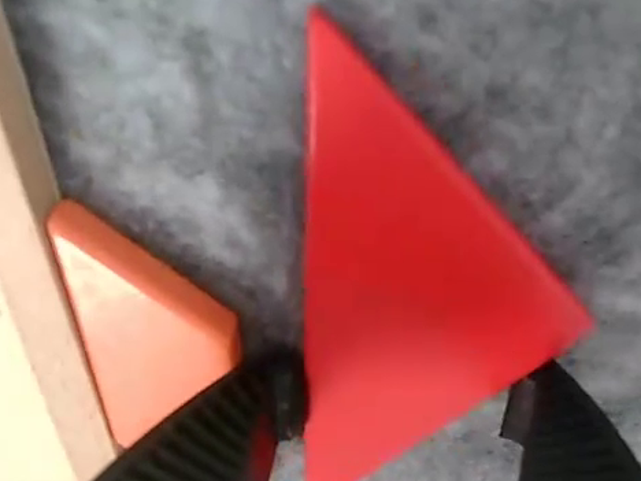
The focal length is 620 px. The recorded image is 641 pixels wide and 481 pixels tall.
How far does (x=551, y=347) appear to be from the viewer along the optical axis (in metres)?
0.107

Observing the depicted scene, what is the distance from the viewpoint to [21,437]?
5.16 inches

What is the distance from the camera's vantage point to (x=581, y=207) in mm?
100

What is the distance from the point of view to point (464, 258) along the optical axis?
0.325 ft

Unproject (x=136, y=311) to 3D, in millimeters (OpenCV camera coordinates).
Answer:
(-30, 12, 103)

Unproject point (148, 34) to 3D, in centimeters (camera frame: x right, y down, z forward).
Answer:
(-2.4, -2.9, 9.0)

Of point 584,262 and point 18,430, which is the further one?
point 18,430

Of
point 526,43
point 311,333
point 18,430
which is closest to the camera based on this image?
point 526,43

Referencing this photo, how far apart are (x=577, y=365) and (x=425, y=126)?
0.058 meters

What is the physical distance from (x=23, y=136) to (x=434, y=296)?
6.8 centimetres

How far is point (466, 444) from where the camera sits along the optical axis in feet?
0.428

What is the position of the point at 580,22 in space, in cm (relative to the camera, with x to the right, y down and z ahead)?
(3.6, -3.0, 8.6)

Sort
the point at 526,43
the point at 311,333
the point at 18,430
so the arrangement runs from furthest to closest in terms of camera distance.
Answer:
1. the point at 18,430
2. the point at 311,333
3. the point at 526,43

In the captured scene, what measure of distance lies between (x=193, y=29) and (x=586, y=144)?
2.38 inches

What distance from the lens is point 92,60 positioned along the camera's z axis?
0.092 metres

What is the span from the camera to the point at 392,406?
0.376ft

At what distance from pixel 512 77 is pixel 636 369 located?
0.064m

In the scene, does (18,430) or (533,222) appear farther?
(18,430)

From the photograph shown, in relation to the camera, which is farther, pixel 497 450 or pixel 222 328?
pixel 497 450

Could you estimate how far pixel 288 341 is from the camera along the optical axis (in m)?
0.116

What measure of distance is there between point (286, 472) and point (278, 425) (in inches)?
1.28

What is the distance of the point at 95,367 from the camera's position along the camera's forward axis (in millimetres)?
110
